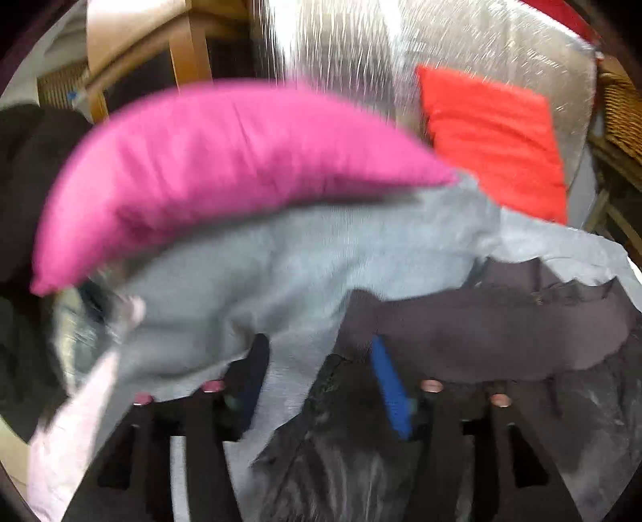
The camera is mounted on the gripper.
<question>Going by depth from the camera, is the point at (445, 266) the nearer one relative to the point at (122, 192)? Reply YES or NO.</question>
<answer>NO</answer>
<question>camera to the point at (238, 395) distance pls
(in centimeters) Answer in a sentence.</question>
<answer>Measured from the camera, the point at (238, 395) is 7.0 centimetres away.</answer>
<question>What distance is the point at (292, 323) from the camera at? (in centimeters) Answer in a sentence.</question>
<answer>The camera sees the point at (292, 323) at a depth of 21.3 centimetres.</answer>
